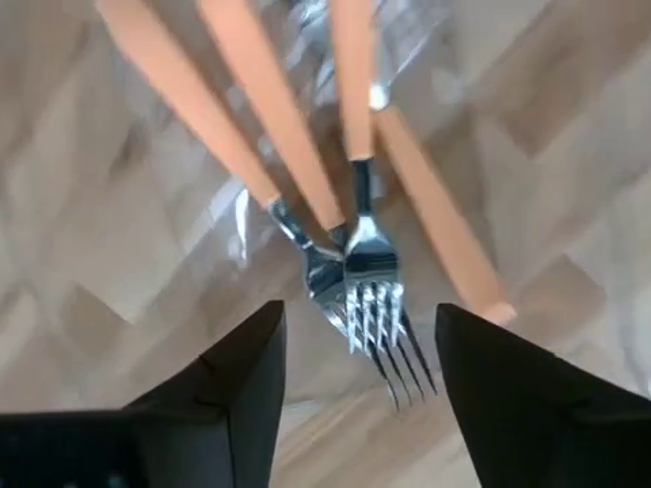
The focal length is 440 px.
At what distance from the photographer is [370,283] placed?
198 millimetres

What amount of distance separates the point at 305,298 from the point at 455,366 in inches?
4.98

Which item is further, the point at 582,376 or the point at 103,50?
the point at 103,50

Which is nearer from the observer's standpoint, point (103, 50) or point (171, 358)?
point (103, 50)

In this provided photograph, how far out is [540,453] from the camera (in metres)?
0.065

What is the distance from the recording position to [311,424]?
232 mm

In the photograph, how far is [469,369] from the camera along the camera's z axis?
0.285 feet

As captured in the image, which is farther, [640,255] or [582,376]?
[640,255]

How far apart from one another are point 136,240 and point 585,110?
213mm

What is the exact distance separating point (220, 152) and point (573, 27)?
15.8cm

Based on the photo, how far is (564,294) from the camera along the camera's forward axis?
21.2 centimetres

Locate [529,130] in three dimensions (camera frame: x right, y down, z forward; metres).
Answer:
(0.091, -0.051, 0.194)

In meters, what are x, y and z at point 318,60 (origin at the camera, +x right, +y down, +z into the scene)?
(-0.003, -0.078, 0.187)

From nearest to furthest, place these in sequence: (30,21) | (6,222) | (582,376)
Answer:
1. (582,376)
2. (30,21)
3. (6,222)

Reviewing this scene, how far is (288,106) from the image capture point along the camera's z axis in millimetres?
180

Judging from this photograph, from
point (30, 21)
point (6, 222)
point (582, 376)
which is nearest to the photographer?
point (582, 376)

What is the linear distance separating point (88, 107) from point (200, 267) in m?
0.086

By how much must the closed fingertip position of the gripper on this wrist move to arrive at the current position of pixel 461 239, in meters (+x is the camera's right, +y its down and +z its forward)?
(0.048, -0.020, 0.085)

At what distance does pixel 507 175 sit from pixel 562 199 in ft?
0.094

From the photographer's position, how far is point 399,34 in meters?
0.185

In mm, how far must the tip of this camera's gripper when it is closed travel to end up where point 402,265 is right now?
104

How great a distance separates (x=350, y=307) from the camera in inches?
7.95

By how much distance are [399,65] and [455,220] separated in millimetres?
71

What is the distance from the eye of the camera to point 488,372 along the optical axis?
0.259 ft

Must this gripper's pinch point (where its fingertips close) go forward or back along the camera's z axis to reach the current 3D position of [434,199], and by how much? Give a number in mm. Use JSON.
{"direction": "forward", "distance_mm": 84}

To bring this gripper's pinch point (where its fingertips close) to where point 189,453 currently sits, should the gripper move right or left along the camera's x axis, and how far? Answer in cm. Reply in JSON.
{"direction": "left", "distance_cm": 2.6}

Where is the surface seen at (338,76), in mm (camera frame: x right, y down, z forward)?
(5, -70, 182)
